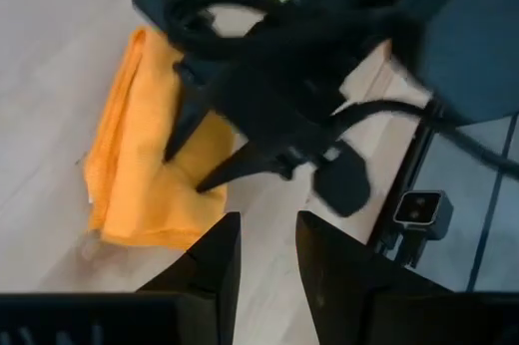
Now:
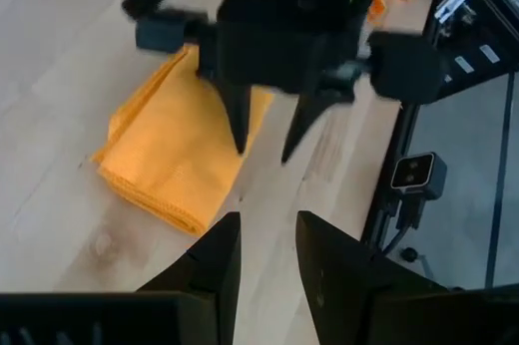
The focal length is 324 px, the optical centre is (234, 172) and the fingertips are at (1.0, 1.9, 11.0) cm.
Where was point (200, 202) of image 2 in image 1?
[193, 218]
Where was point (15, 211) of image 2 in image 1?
[0, 206]
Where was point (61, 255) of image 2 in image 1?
[44, 259]
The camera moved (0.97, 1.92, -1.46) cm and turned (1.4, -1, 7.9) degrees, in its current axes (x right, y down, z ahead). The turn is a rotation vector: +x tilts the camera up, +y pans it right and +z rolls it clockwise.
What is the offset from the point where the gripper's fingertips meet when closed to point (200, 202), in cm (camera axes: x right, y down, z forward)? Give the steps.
Same point in image 1: (193, 218)
Lens distortion: small
Without the rotation = (193, 218) rotated by (-1.4, 1, -7.9) degrees = (206, 231)
Disparity in y = 231 - 202 = 29 px
Pixels from centre = 231 - 172 = 59 px
Depth = (focal length * move down - pixels from centre * move ahead) / disparity = (324 * 1.92 - 59 * (-1.46)) / 29 = (622.08 - (-86.14)) / 29 = 708.22 / 29 = 24.4 cm
Right of the camera = (x - centre x) * depth / focal length = (200 - 234) * 24.4 / 324 = -2.6 cm
Down from the camera = (y - centre y) * depth / focal length = (202 - 172) * 24.4 / 324 = 2.3 cm
Offset = (right, down, depth) - fingertips = (-2.6, 2.3, 24.4) - (1.0, 1.9, 11.0) = (-3.6, 0.4, 13.4) cm
Between the fingers? no
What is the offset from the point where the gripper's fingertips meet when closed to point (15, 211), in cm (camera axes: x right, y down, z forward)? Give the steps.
Same point in image 1: (0, 206)
Lens distortion: small
Without the rotation = (0, 206) rotated by (-1.4, 1, -7.9) degrees = (15, 245)
Disparity in y = 245 - 211 = 34 px
Pixels from centre = 245 - 172 = 73 px
Depth = (focal length * move down - pixels from centre * move ahead) / disparity = (324 * 1.92 - 73 * (-1.46)) / 34 = (622.08 - (-106.58)) / 34 = 728.66 / 34 = 21.4 cm
Right of the camera = (x - centre x) * depth / focal length = (15 - 234) * 21.4 / 324 = -14.5 cm
Down from the camera = (y - centre y) * depth / focal length = (211 - 172) * 21.4 / 324 = 2.6 cm
Offset = (right, down, depth) - fingertips = (-14.5, 2.6, 21.4) - (1.0, 1.9, 11.0) = (-15.5, 0.7, 10.4) cm
Between the fingers? no
